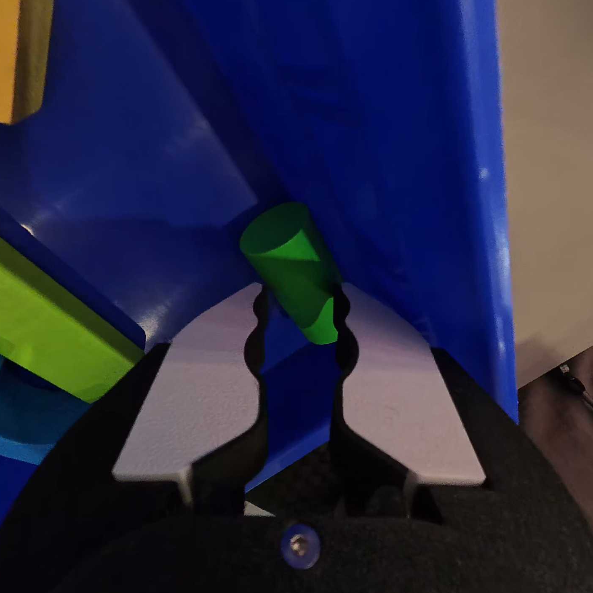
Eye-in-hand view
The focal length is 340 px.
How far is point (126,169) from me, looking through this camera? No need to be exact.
Roughly 12 cm from the viewpoint.
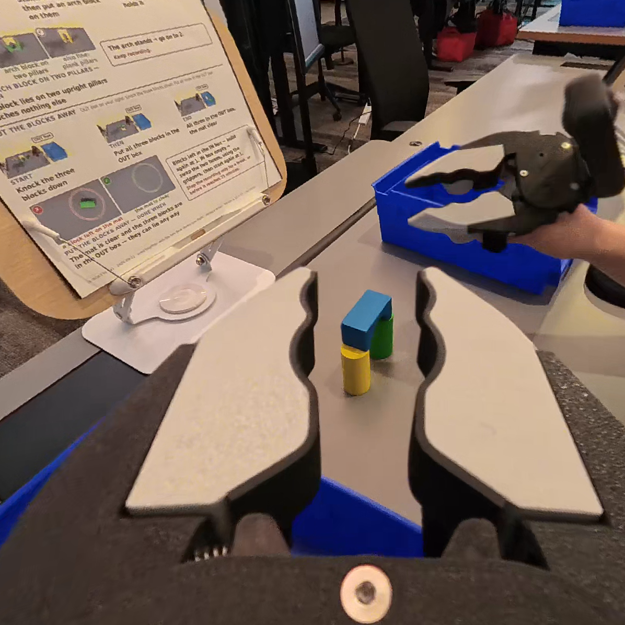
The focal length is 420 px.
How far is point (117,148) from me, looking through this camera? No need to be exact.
Roughly 43 cm from the viewpoint.
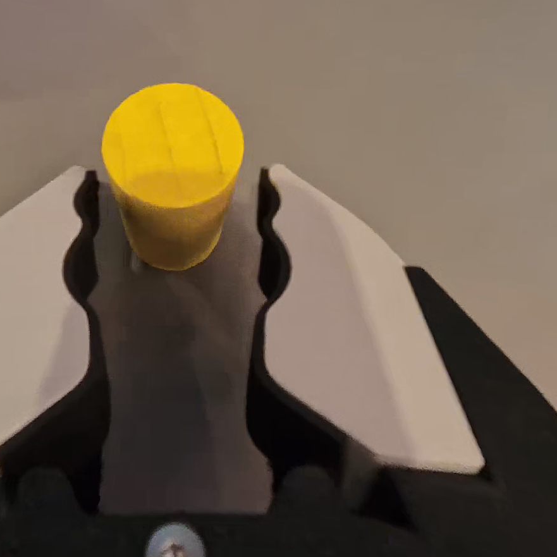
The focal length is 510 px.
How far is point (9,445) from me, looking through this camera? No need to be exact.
Roughly 6 cm from the viewpoint.
